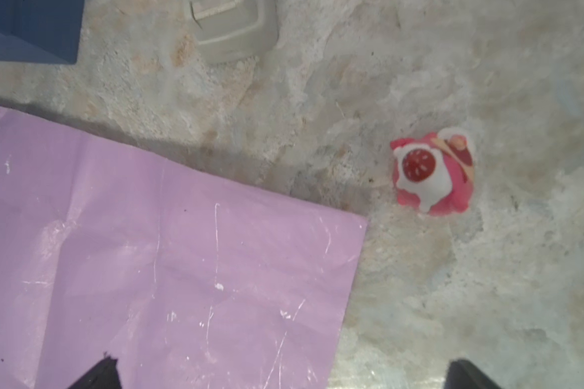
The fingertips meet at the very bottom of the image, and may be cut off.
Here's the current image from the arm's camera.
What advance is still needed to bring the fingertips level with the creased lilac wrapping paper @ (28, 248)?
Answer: 14.9 centimeters
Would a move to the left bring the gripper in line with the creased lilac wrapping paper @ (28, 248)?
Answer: yes
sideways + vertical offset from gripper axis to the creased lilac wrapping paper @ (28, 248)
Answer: 20.3 centimeters to the left, 6.8 centimeters down
